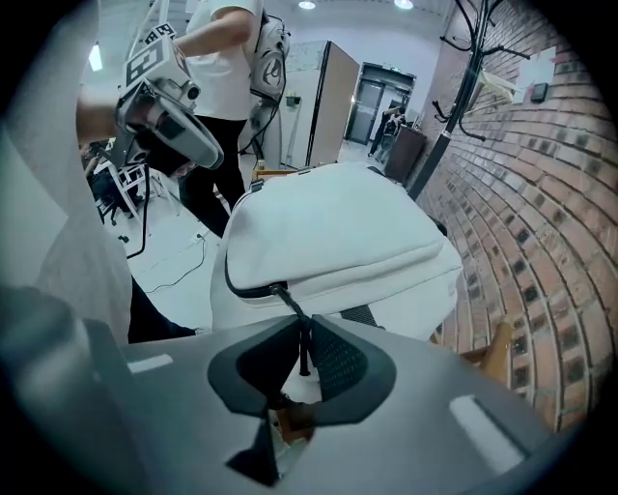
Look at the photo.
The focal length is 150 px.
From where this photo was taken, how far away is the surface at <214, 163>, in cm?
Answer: Around 13.4cm
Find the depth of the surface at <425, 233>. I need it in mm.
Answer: Around 139mm
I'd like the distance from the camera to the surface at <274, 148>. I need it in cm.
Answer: Around 210.4cm
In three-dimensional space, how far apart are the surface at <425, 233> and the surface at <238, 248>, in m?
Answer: Around 0.227m
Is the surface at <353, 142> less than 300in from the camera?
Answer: Yes
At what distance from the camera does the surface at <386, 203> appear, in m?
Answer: Around 0.175m
